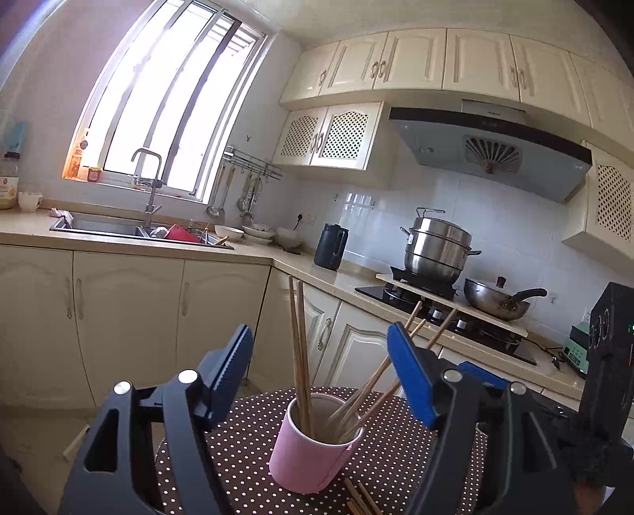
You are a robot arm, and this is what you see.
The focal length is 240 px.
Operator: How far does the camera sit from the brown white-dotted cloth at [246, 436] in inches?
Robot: The brown white-dotted cloth at [246, 436] sits about 10.2 inches away.
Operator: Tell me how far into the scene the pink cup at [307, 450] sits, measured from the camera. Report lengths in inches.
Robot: 7.0 inches from the camera.
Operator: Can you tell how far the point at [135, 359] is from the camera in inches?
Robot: Approximately 27.1 inches.
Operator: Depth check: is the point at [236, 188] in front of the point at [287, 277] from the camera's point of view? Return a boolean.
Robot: false
